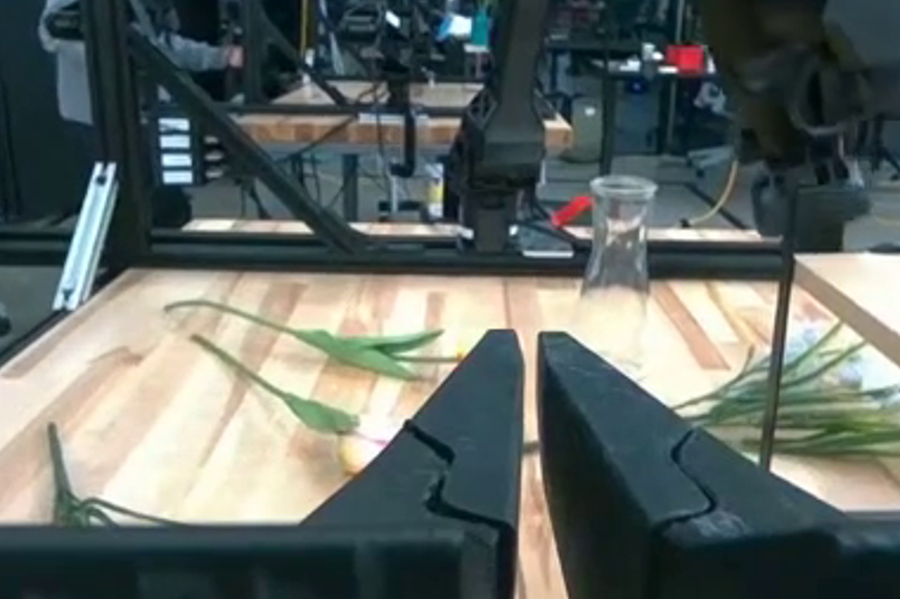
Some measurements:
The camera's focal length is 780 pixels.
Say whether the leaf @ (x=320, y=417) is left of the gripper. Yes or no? Yes
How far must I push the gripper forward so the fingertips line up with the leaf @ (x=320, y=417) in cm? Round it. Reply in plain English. 32 centimeters along the approach axis.
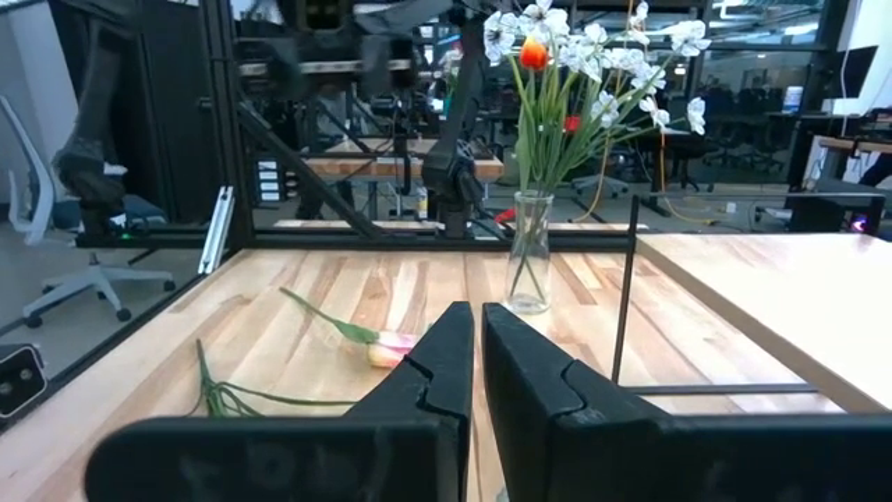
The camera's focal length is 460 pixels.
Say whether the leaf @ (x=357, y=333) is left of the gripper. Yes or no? Yes
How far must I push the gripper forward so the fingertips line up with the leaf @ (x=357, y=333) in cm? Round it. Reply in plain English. 32 centimeters along the approach axis.
